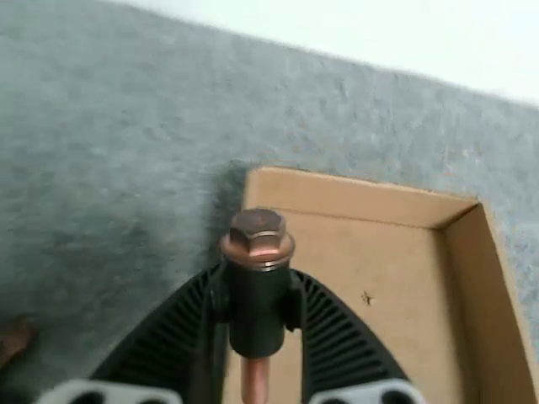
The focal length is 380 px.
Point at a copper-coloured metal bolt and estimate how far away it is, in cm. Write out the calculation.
Location: (257, 243)
Edges: (230, 225), (291, 255)
Span in the image = √((291 - 230)² + (255 - 225)²) = 68 px
Actual span ≈ 1.9 cm
Distance from the camera = focal length · actual span / span in the image = 380 · 1.9 / 68 = 10.6 cm
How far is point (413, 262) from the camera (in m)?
0.256
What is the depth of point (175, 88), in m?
0.302
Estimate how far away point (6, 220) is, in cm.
22.2
